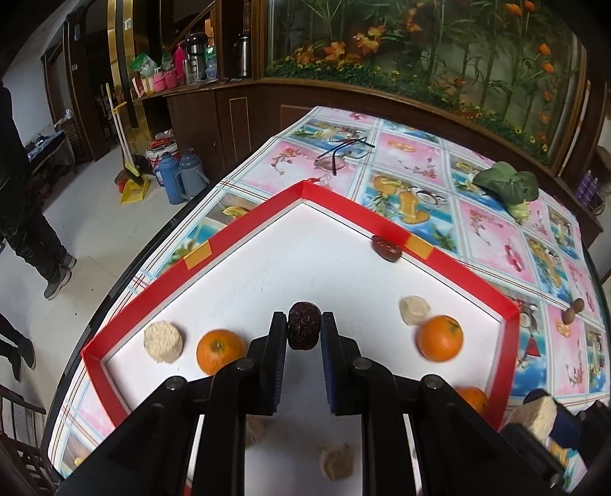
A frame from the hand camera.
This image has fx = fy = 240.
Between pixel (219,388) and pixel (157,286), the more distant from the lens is pixel (157,286).
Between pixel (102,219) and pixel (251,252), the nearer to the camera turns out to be pixel (251,252).
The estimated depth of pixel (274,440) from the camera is 10.9 cm.
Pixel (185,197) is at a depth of 139.5 cm.
